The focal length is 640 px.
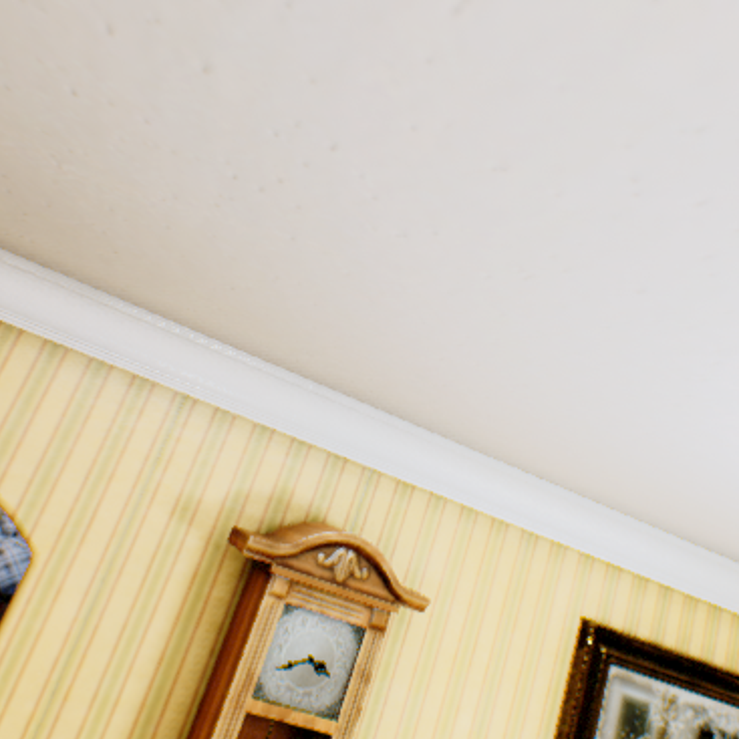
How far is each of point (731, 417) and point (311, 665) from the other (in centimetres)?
154

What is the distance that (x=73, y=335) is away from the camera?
2298 mm

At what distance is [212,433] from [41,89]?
1.59m

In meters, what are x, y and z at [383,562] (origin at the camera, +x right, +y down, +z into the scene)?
(0.05, 0.67, 2.28)

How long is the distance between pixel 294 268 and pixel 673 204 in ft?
2.77

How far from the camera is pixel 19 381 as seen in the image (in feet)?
7.41

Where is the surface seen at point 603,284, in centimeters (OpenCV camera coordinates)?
(38, -14, 104)

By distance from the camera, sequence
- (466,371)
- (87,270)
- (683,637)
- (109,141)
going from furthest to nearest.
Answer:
(683,637) → (87,270) → (466,371) → (109,141)

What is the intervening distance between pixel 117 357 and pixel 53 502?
54cm

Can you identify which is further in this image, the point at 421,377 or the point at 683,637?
the point at 683,637

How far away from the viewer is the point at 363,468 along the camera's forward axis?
2669 mm

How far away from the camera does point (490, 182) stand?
2.87 feet

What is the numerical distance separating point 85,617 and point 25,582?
0.23 m

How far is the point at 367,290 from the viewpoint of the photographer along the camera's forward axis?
1415 millimetres

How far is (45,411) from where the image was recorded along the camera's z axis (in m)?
2.28

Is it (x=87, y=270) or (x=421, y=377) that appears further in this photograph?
(x=87, y=270)

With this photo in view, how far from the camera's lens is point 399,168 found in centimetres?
92

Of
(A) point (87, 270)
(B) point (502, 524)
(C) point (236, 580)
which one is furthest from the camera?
(B) point (502, 524)

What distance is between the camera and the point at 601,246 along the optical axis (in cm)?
93

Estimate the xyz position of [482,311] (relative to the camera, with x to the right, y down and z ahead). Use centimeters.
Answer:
(23, -12, 131)

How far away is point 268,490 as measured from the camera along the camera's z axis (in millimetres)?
2520

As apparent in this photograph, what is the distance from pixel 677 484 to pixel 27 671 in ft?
7.27
